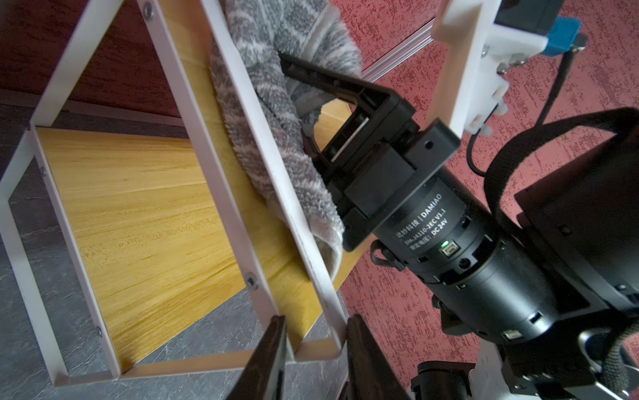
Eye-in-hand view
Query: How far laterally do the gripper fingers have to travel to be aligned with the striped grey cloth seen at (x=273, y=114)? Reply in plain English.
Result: 2.0 centimetres to the left.
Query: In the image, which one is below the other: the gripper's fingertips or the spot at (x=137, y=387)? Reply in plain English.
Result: The spot at (x=137, y=387) appears below the gripper's fingertips in the image.
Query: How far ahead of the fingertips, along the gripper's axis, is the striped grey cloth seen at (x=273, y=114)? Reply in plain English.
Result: About 4.7 centimetres, forward only.
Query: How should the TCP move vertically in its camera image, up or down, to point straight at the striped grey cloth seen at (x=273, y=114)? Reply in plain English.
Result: Up, in the camera frame.
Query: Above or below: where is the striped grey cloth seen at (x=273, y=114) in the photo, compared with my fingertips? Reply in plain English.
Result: The striped grey cloth seen at (x=273, y=114) appears above the fingertips in the photo.
